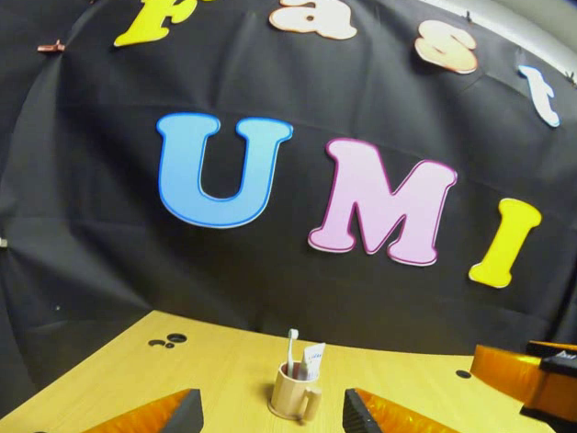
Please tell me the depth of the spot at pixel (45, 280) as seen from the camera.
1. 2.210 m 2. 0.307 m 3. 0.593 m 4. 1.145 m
3
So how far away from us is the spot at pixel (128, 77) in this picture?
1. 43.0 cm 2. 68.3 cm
2
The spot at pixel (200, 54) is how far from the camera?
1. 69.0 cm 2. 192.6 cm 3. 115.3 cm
1
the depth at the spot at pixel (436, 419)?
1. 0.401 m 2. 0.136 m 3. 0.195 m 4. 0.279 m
1
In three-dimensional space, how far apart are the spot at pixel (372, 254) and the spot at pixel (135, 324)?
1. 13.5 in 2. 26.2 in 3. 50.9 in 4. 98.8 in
2
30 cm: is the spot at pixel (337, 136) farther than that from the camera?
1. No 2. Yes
2
